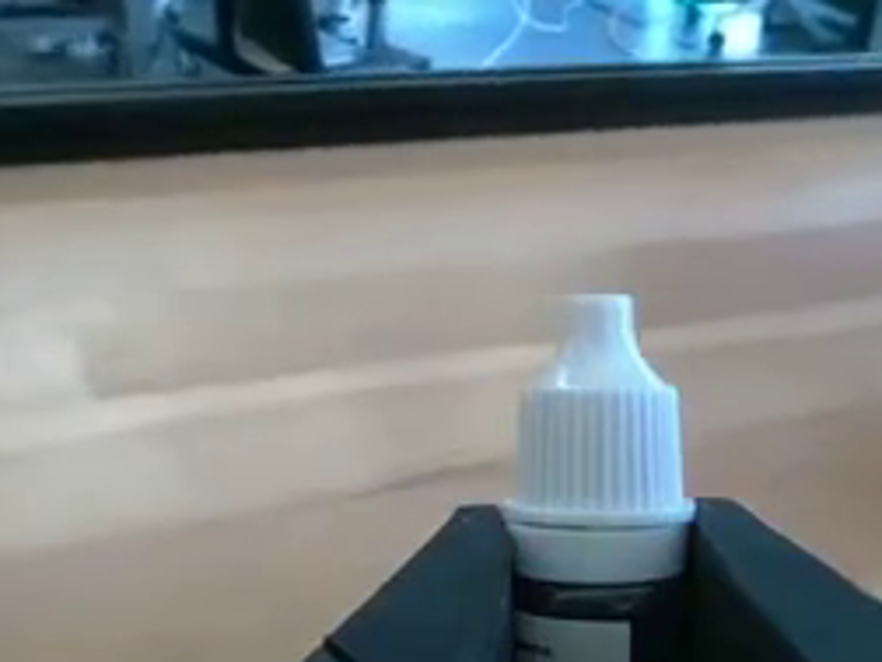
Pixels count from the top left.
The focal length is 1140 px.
The span of the white cap at (596, 436) from edge to edge is 1.3 centimetres.
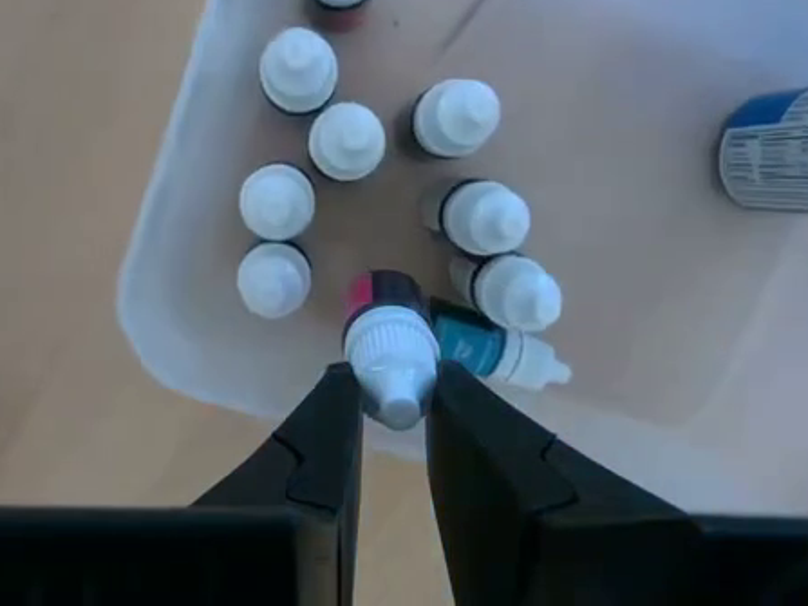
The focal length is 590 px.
The span of the white-capped dropper bottle at (275, 265) from edge to edge is 1.7 centimetres.
